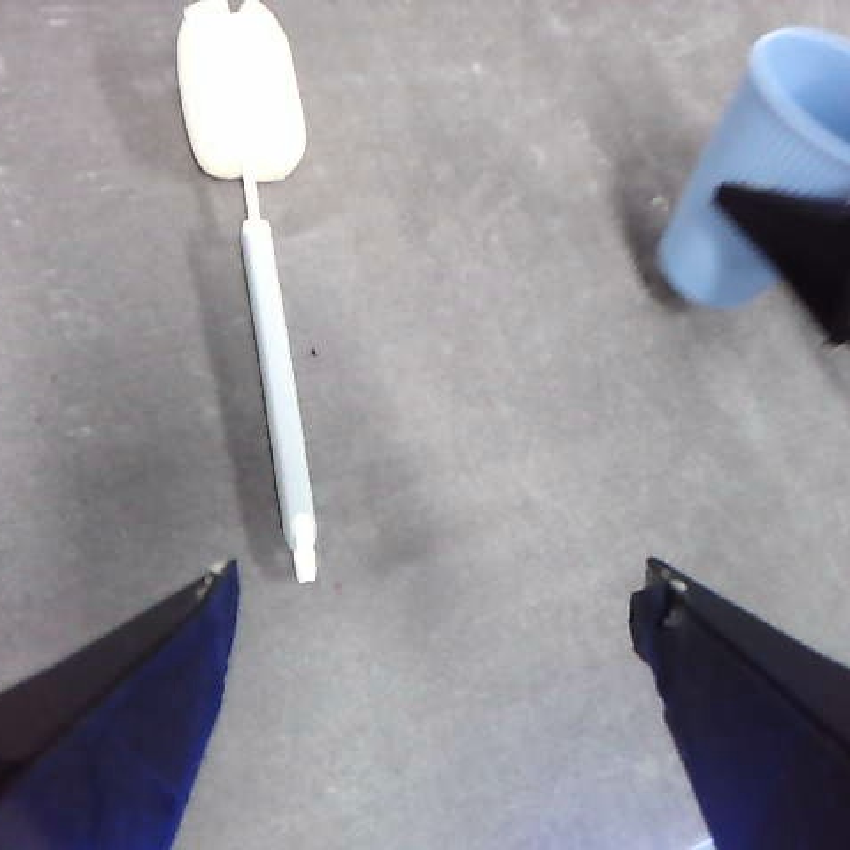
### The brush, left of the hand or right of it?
Left for the brush.

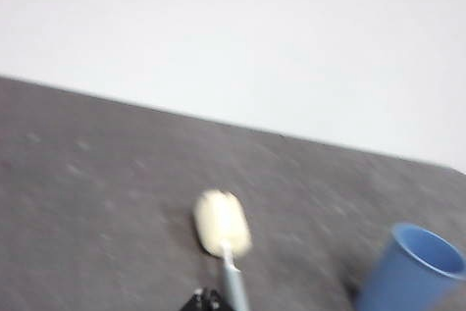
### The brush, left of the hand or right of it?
Right for the brush.

